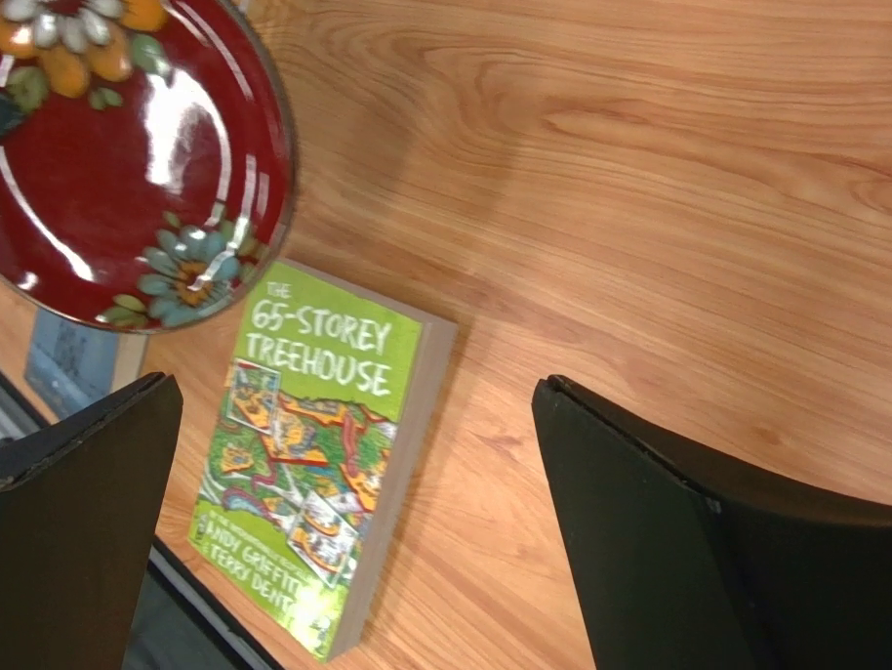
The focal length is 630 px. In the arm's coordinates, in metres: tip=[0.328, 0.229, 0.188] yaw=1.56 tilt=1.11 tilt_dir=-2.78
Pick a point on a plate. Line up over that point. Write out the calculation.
Plate: at (120, 157)
Where the gripper would land: (584, 382)
Offset right in the picture ≈ -0.134 m
Offset up in the picture ≈ 0.093 m
Picture right, in the arm's axes = (cos(yaw), sin(yaw)) = (cos(1.56), sin(1.56)) = (0.011, 1.000)
Picture up, in the arm's axes = (-sin(yaw), cos(yaw)) = (-1.000, 0.011)
Move = offset right * picture right + offset up * picture up = -0.134 * (0.011, 1.000) + 0.093 * (-1.000, 0.011) = (-0.094, -0.133) m
New position = tip + move = (0.328, 0.229) + (-0.094, -0.133) = (0.234, 0.096) m
Length of the move = sqrt((-0.094)^2 + (-0.133)^2) = 0.163 m
Lined up to begin with (within 0.02 m)? 0.163 >= 0.02, so no
